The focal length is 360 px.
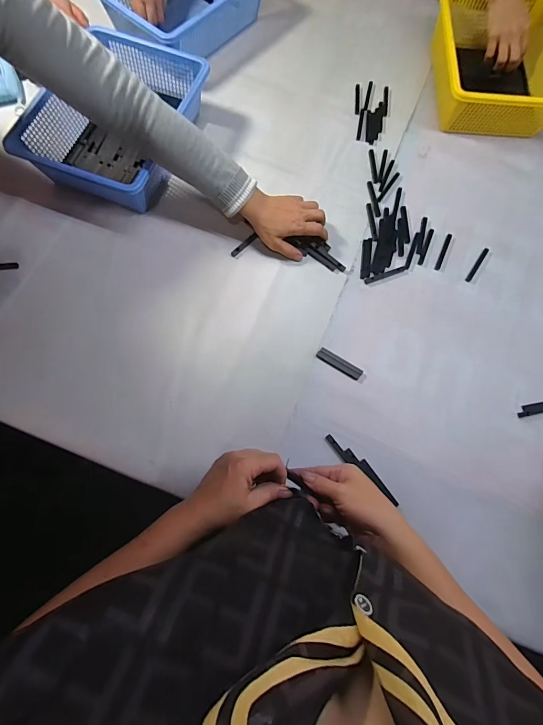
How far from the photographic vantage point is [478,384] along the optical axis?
23.34 inches

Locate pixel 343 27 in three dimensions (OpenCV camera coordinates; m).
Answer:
(0.167, -0.772, 0.767)

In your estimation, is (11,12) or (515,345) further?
(515,345)

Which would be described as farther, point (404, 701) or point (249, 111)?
point (249, 111)

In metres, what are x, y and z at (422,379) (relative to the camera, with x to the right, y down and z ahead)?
(0.240, 0.024, 0.586)

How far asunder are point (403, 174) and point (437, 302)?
270 mm

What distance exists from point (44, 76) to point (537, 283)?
82.4 cm

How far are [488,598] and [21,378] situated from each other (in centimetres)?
75.6

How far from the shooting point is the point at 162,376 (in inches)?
22.44

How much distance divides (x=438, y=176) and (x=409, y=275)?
236 mm

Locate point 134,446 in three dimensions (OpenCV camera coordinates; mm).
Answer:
(-204, 122, 539)

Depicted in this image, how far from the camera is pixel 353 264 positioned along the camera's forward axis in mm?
630

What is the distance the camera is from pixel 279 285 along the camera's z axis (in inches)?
24.01

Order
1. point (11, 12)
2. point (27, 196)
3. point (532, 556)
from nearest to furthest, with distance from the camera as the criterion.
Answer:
1. point (11, 12)
2. point (532, 556)
3. point (27, 196)

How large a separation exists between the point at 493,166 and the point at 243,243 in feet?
1.781

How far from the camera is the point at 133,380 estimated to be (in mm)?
564

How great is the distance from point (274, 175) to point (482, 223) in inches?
15.82

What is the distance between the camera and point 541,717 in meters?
0.218

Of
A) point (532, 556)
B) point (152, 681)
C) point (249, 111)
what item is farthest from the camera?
point (249, 111)

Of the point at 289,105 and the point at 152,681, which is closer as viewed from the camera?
the point at 152,681

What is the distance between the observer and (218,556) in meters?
0.265

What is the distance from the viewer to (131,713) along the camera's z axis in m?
0.189

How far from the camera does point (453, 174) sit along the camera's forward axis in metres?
0.691
